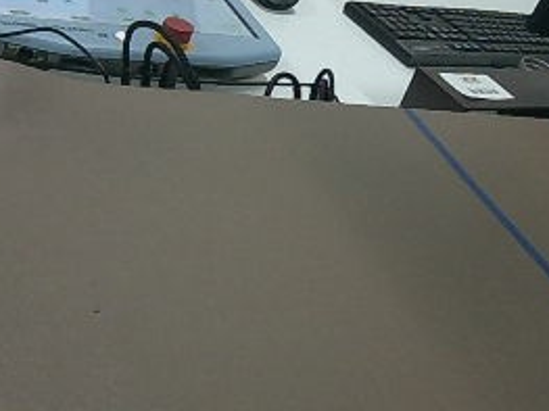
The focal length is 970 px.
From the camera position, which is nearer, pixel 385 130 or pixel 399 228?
pixel 399 228

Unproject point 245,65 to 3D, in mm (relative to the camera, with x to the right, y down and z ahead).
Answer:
(-29, -137, 954)

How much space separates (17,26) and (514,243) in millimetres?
469

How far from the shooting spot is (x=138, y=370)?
463 mm

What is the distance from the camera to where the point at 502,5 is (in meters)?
1.507

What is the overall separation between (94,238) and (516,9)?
3.789 ft

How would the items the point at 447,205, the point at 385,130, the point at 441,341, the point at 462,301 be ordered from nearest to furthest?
the point at 441,341
the point at 462,301
the point at 447,205
the point at 385,130

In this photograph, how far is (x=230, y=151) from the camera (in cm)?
64.8

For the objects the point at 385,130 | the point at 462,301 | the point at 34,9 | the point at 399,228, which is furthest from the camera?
the point at 34,9

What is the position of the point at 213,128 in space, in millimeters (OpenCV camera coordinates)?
(-41, -53, 667)

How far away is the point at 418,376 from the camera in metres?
0.523

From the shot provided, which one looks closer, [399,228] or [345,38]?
[399,228]

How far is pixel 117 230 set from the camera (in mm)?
541

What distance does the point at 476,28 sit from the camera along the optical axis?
4.318 feet

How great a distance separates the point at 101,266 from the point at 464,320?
0.214m

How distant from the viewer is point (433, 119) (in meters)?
0.802

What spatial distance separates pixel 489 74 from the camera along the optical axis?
41.43 inches

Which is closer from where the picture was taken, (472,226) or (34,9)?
(472,226)

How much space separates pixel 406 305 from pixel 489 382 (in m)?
0.067

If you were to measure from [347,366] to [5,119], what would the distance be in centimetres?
24.9

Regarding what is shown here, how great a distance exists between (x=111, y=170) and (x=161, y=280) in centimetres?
9.6

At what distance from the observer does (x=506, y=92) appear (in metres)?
1.017

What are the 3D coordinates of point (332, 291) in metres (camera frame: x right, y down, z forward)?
(0.034, 0.049, 0.561)
